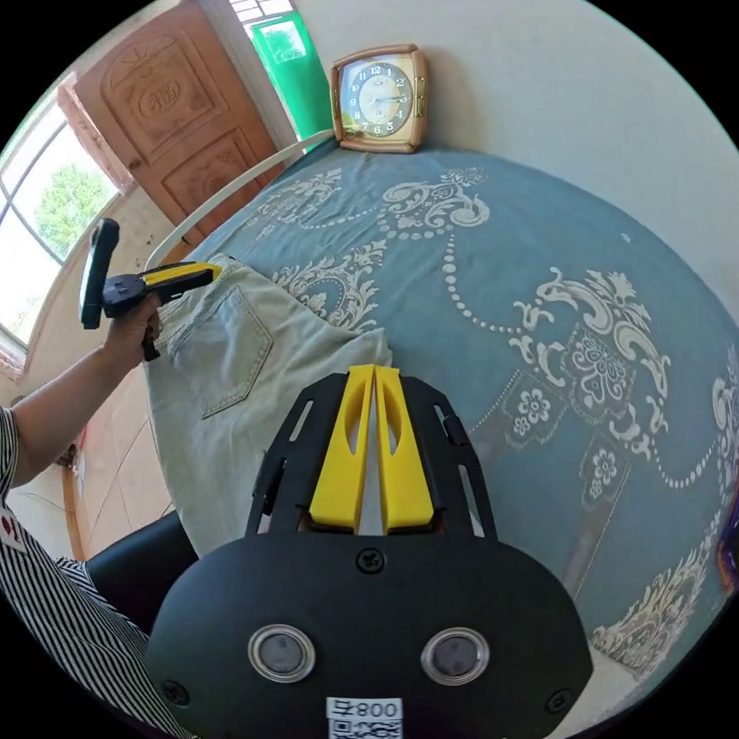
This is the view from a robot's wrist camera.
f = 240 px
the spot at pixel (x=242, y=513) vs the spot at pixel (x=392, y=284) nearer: The spot at pixel (x=242, y=513)
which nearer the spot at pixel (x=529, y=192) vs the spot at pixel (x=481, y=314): The spot at pixel (x=481, y=314)
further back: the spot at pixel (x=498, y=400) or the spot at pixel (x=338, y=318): The spot at pixel (x=338, y=318)
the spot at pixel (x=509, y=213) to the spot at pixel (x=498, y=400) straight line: 41.7 cm
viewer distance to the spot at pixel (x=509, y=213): 39.9 cm
